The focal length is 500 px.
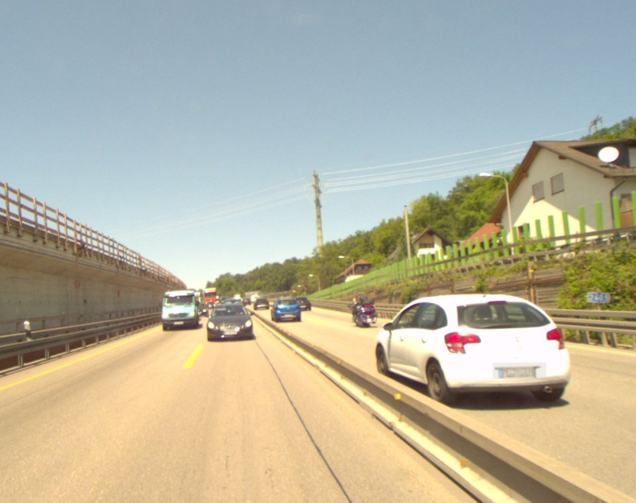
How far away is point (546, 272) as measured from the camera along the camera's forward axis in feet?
62.3

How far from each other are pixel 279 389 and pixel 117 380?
3958 mm

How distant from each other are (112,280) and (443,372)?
33192mm

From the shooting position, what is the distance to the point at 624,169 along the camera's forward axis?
1389 inches

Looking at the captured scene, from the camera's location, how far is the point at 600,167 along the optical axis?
35690 millimetres

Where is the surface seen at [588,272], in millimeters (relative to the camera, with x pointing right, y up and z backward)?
(8001, -782, -17055)

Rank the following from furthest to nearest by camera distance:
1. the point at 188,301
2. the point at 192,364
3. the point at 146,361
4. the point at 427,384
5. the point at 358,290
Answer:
the point at 358,290, the point at 188,301, the point at 146,361, the point at 192,364, the point at 427,384

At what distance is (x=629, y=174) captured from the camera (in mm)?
34426

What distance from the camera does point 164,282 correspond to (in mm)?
59171

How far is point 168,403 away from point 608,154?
115 ft

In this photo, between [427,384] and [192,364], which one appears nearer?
[427,384]

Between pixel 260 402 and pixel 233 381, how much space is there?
2.23 metres

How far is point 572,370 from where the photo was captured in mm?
5363

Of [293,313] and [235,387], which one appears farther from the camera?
[293,313]

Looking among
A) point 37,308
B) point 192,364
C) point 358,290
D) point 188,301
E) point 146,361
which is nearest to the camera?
point 192,364

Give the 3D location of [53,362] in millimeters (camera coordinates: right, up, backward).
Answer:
(-8207, -3383, -14016)

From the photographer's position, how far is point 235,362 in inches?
519

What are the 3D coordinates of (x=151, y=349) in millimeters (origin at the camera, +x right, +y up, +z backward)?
(-6254, -3581, -17447)

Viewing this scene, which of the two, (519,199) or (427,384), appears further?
(519,199)

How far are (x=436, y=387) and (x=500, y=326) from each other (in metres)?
1.65

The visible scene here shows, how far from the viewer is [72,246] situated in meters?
24.5

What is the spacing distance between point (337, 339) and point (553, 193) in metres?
27.1

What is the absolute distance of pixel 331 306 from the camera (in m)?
49.7
